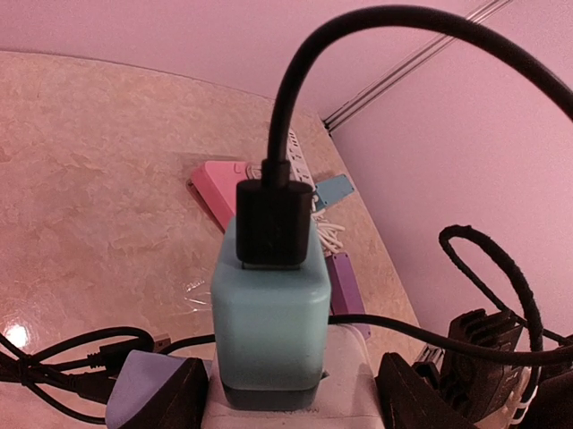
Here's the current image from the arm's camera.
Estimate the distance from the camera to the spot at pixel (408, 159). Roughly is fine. 80cm
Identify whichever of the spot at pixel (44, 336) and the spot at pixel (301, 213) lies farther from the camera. the spot at pixel (44, 336)
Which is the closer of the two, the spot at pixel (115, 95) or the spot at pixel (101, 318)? the spot at pixel (101, 318)
